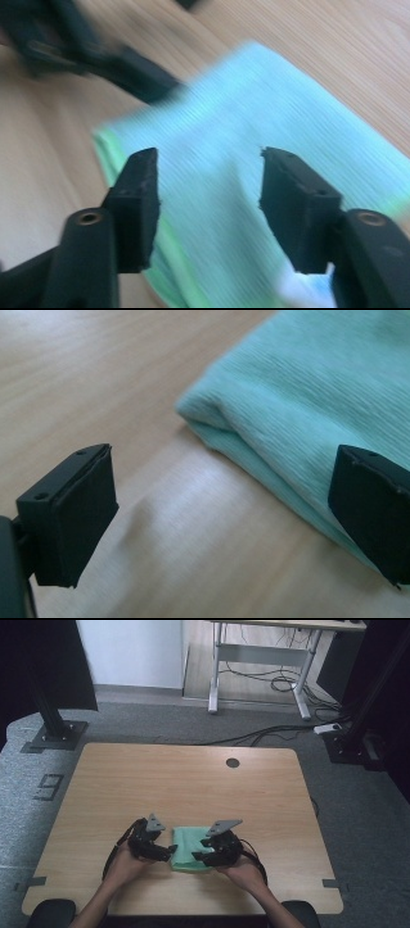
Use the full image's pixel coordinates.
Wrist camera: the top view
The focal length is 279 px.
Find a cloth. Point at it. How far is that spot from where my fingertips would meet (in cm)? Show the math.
Where the fingertips would meet: at (208, 175), depth ≈ 11.2 cm
Cloth: at (249, 148), depth ≈ 16.7 cm
Ahead = object depth − fingertip depth = 16.7 − 11.2 = 5.5 cm
Right of the fingertips ≈ 2.9 cm
Down from the fingertips ≈ -1.2 cm
Total distance = √(ahead² + right² + down²) = √(5.5² + 2.9² + (-1.2)²) = 6.3 cm
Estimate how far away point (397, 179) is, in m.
0.15
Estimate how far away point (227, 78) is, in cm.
19.4
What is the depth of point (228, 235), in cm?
14.4
